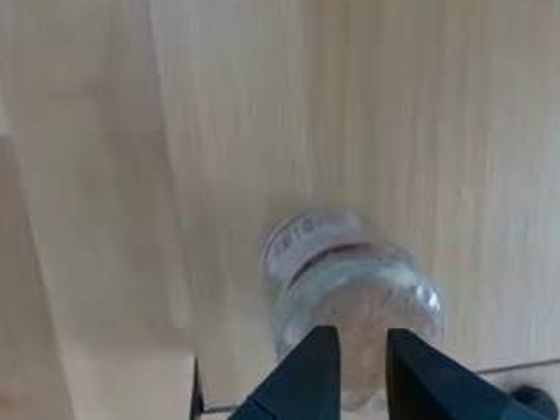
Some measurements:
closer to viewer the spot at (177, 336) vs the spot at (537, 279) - the spot at (537, 279)
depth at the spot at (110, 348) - 22.3 cm
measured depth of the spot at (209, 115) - 16.6 cm
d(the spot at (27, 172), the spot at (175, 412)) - 10.9 cm
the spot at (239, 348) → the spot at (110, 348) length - 6.9 cm
